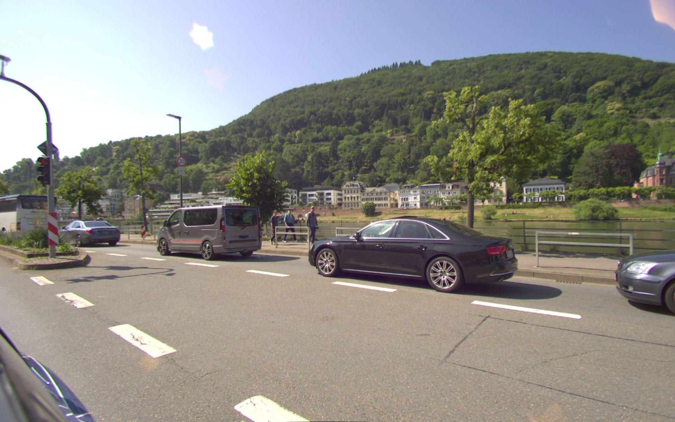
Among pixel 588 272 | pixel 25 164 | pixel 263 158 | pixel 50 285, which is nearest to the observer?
pixel 50 285

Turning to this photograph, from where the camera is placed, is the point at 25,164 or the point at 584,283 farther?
the point at 25,164

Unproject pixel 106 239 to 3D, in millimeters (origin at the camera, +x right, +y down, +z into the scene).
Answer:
(-12472, 1592, 19366)

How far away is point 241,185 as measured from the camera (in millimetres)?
19321

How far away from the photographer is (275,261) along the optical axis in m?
12.3

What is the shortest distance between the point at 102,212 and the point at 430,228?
3634 centimetres

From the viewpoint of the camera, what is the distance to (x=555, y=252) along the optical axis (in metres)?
11.9

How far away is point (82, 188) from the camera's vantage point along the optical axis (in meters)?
33.1

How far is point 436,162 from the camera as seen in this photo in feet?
40.4

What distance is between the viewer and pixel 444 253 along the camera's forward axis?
6.97 meters

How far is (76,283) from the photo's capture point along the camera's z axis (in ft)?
25.6

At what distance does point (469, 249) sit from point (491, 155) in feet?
18.9

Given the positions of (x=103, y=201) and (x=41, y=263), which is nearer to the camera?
(x=41, y=263)

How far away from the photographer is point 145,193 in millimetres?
26434

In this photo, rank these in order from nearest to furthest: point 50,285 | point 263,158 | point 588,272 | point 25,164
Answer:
point 50,285 < point 588,272 < point 263,158 < point 25,164

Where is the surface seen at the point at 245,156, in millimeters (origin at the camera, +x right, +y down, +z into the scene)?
(-4738, -2829, 19218)

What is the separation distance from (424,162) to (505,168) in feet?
8.50

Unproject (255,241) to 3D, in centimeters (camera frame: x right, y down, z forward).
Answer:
(-275, 112, 1262)

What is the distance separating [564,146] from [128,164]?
90.6 feet

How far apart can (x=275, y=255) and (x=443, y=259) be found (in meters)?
9.02

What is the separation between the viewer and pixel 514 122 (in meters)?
10.4

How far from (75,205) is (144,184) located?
11163 mm

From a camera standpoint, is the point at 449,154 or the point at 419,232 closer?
the point at 419,232
